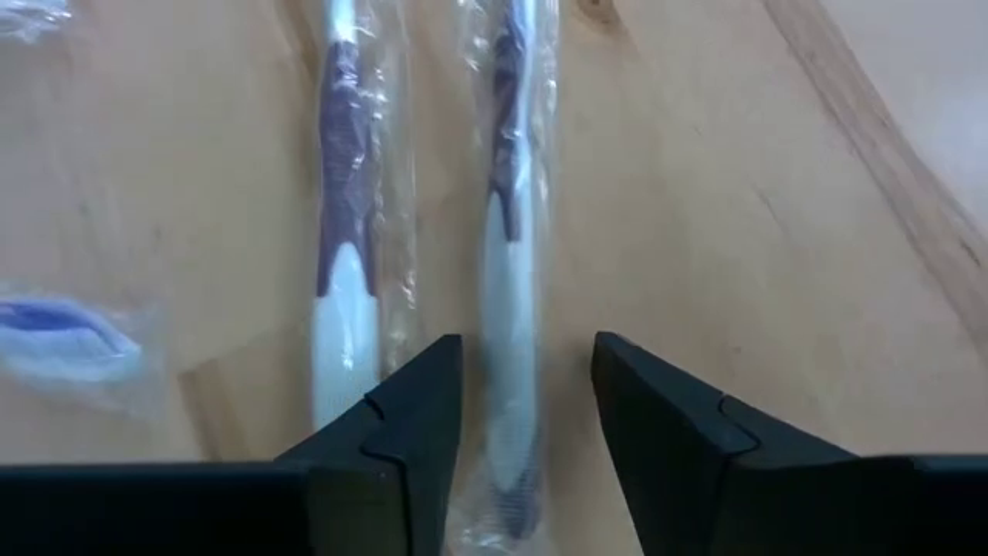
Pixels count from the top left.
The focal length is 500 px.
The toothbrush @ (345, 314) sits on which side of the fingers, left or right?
left

